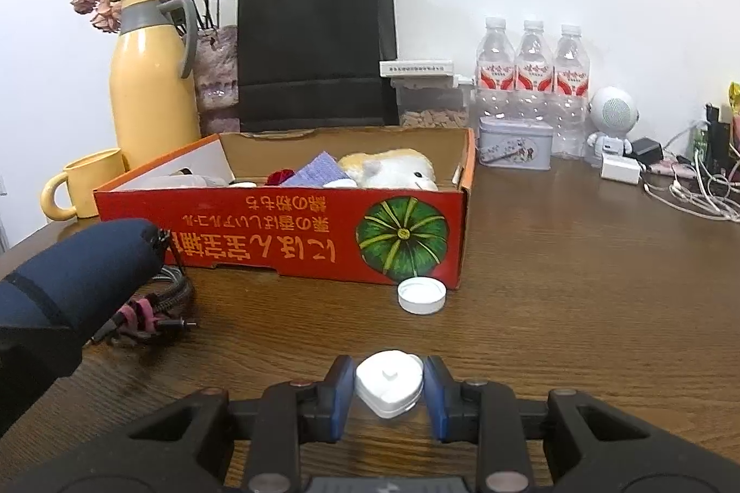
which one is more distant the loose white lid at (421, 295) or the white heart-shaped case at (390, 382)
The loose white lid.
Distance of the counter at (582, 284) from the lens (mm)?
273 mm.
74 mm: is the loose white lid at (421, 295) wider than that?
No.
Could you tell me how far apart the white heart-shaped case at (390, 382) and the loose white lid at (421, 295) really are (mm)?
116 mm.
